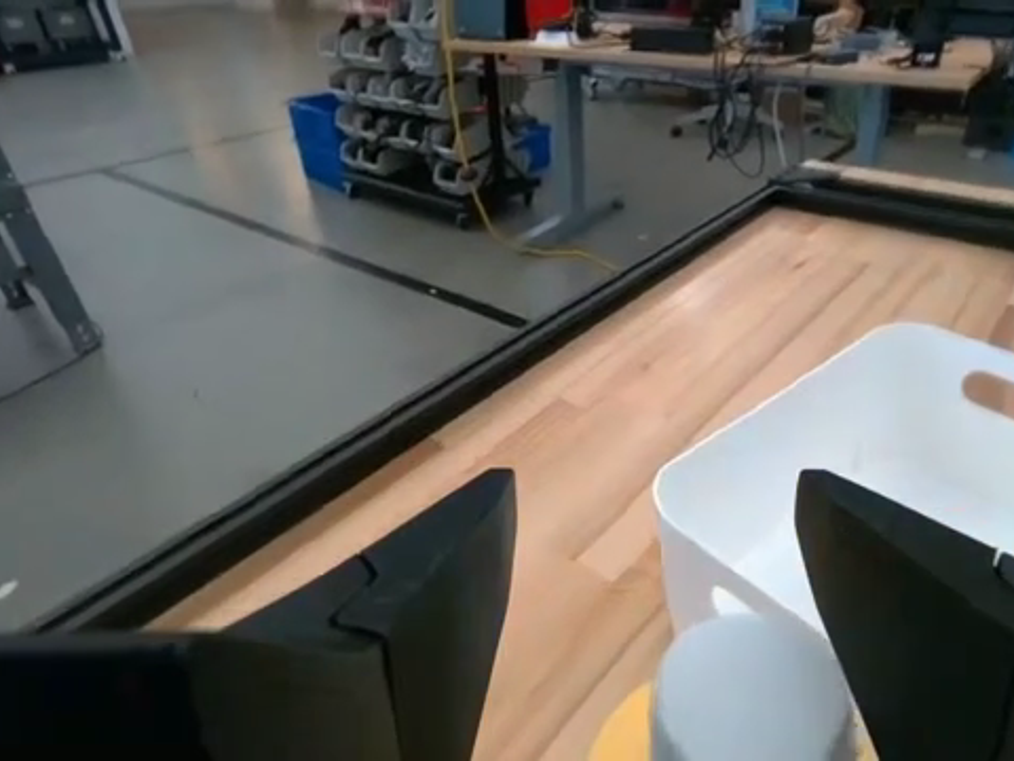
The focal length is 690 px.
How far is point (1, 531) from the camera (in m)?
1.55
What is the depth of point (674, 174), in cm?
366.1
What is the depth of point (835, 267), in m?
0.60
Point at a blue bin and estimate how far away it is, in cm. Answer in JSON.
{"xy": [313, 106], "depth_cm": 343.7}
